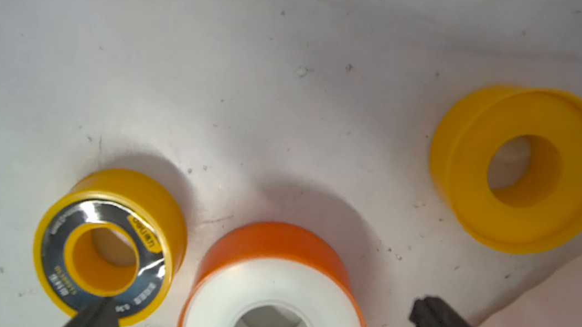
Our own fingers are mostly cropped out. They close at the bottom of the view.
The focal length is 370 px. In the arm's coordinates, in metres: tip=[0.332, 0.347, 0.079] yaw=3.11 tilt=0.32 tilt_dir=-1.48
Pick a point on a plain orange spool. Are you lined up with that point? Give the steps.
Plain orange spool: at (267, 239)
Where the gripper would land: (266, 233)
Gap right in the picture ≈ 0.000 m
Gap up in the picture ≈ -0.003 m
Picture right, in the arm's axes = (cos(yaw), sin(yaw)) = (cos(3.11), sin(3.11)) = (-1.000, 0.032)
Picture up, in the arm's axes = (-sin(yaw), cos(yaw)) = (-0.032, -1.000)
Move = gap right × picture right + gap up × picture up = 0.000 × (-1.000, 0.032) + (-0.003) × (-0.032, -1.000) = (0.000, 0.003) m
Goal = tip + move = (0.332, 0.347) + (0.000, 0.003) = (0.332, 0.350) m
Distance to move = √(0.000² + 0.003²) = 0.003 m
Lined up (within 0.02 m)? 0.003 < 0.02, so yes
